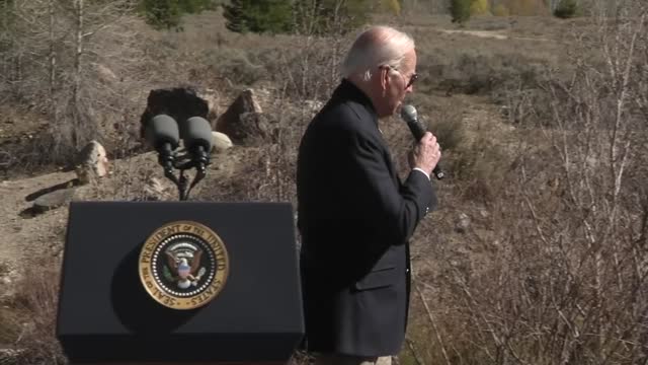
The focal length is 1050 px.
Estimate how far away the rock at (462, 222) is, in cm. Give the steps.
Endpoints: (462, 212), (462, 233)
Physical span ≈ 14.6 cm
Span in the image = 233 − 212 = 21 px
Distance from the camera = focal length × physical span ÷ span in the image = 1050 × 14.6 ÷ 21 = 730.0 cm
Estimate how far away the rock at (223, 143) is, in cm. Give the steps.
Endpoints: (212, 143), (233, 143)
Physical span ≈ 23.6 cm
Span in the image = 233 − 212 = 21 px
Distance from the camera = focal length × physical span ÷ span in the image = 1050 × 23.6 ÷ 21 = 1180.0 cm
